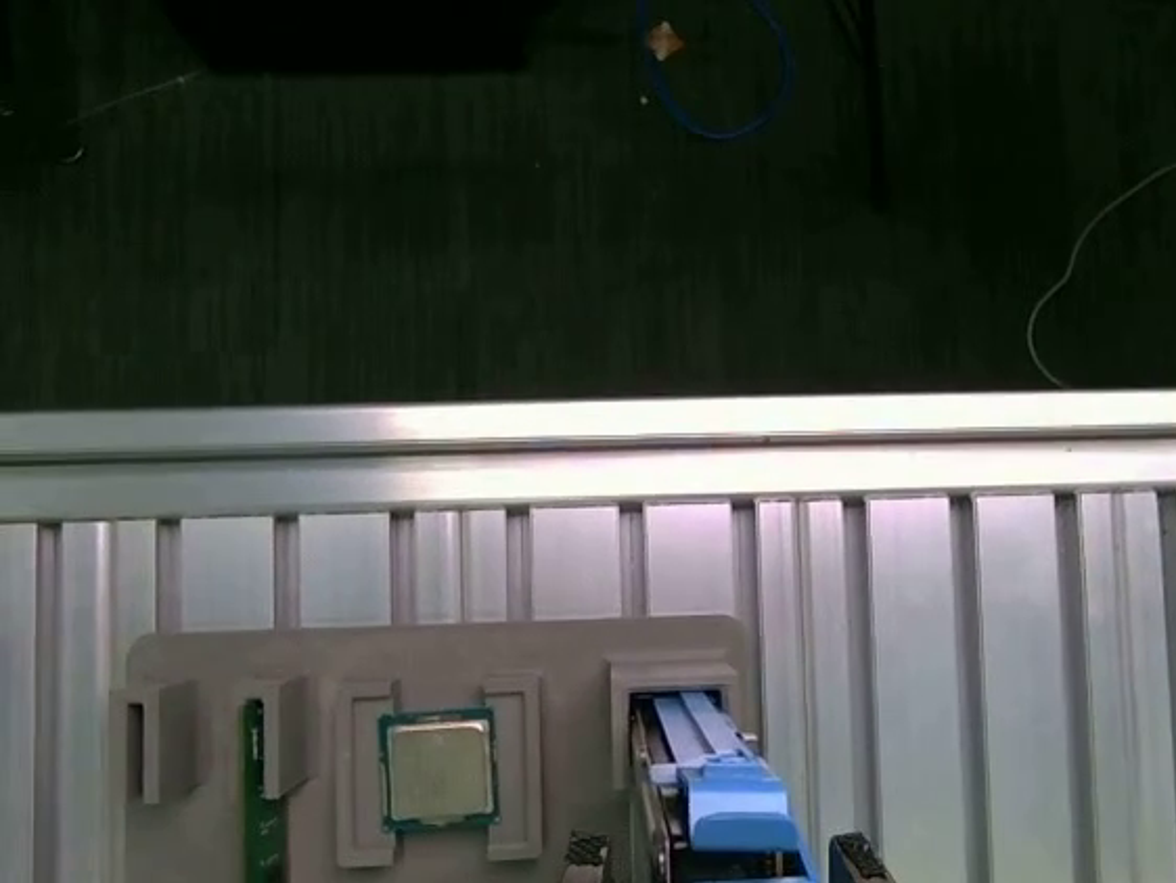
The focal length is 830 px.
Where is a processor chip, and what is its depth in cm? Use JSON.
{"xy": [436, 768], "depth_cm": 26.1}
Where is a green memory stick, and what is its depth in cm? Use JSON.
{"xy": [262, 879], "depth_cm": 25.1}
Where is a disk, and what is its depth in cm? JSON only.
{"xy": [733, 835], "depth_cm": 13.1}
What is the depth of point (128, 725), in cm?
24.6
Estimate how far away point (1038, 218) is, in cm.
114.8
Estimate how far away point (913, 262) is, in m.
1.127
